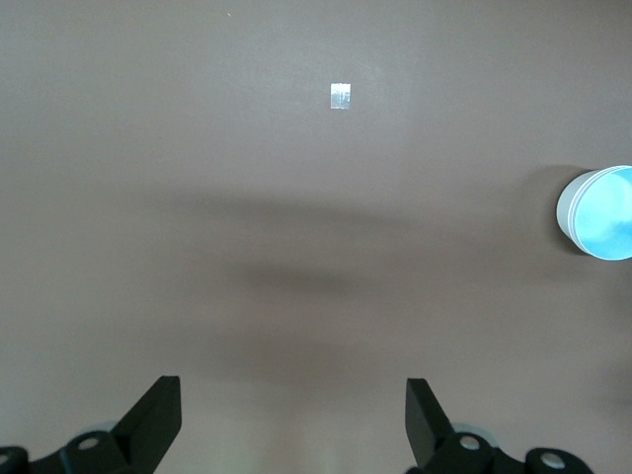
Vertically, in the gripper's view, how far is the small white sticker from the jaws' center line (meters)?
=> Up 0.215 m
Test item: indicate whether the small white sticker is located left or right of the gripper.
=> Right
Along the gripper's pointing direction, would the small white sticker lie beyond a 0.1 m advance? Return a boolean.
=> True
